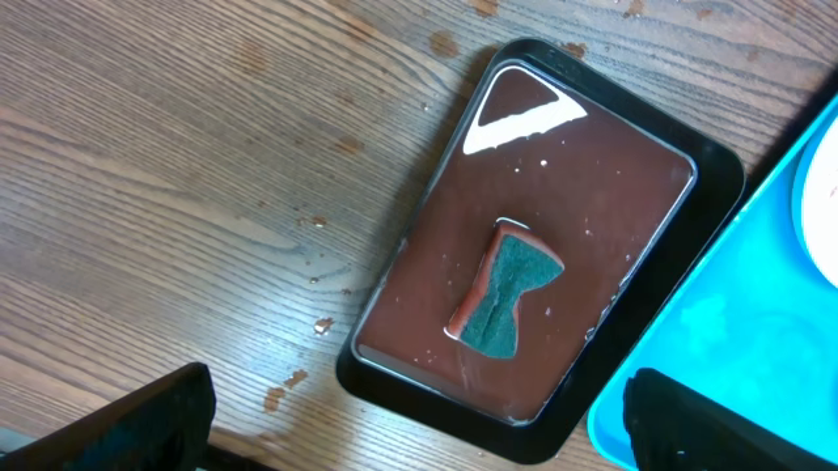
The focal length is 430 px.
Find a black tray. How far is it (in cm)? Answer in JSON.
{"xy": [528, 444], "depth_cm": 35.0}
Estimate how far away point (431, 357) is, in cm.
34.4
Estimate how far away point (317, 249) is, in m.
0.322
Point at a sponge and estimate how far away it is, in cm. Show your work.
Location: (521, 266)
Opposite edges: (478, 351), (535, 236)
Span in pixels = √((535 - 478)² + (351 - 236)²) = 128 px
Actual span ≈ 9.4 cm
Distance = focal length · actual span / span in pixels = 430 · 9.4 / 128 = 31.6 cm
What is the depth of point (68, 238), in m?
0.316
